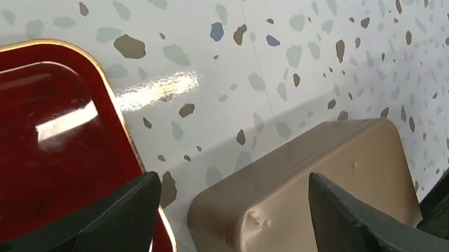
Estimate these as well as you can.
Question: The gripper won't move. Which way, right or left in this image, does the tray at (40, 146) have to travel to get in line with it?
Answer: right

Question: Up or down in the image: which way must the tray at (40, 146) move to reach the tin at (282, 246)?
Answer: down

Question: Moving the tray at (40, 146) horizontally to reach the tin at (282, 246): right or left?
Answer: right

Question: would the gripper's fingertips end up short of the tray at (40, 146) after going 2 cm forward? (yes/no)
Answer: yes

